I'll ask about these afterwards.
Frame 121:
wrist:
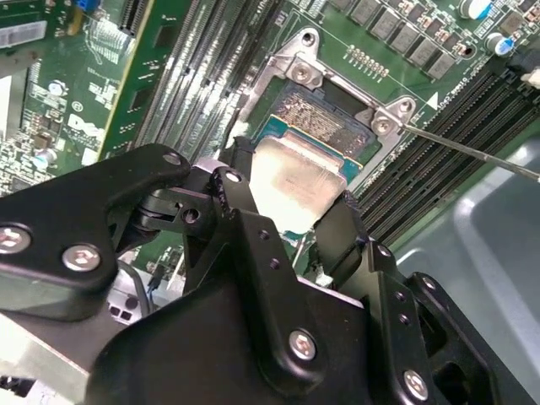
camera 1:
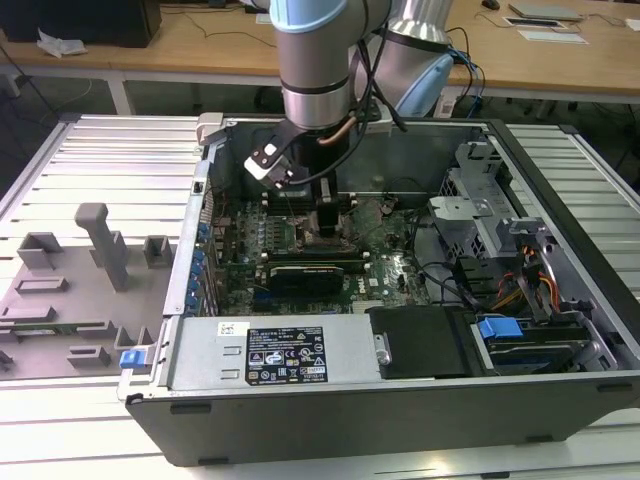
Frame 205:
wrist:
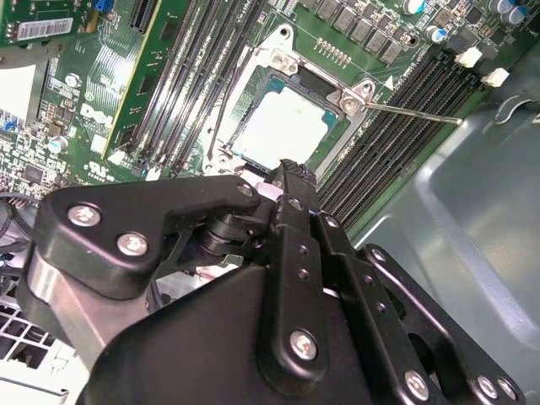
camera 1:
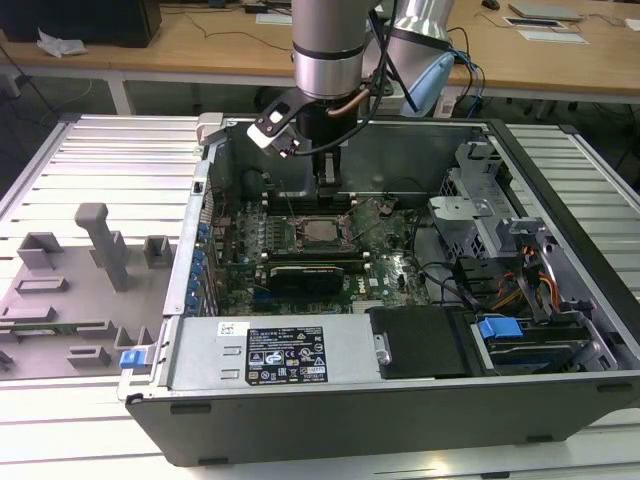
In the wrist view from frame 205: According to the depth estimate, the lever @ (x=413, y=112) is 19.6 cm from the camera.
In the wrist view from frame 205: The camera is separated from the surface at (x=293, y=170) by 15.4 cm.
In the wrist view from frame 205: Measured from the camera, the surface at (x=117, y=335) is 5.8 cm away.
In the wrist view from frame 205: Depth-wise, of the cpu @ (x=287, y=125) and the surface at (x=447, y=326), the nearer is the surface at (x=447, y=326).
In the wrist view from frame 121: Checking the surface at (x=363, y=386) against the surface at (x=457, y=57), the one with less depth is the surface at (x=363, y=386).
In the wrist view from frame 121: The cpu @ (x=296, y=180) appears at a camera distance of 14.2 cm.
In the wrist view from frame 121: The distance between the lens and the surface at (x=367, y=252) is 11.7 cm.
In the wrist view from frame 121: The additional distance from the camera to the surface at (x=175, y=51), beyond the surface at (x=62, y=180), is 7.5 cm.
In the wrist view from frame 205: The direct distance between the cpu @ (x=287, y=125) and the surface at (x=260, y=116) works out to 1.6 cm.
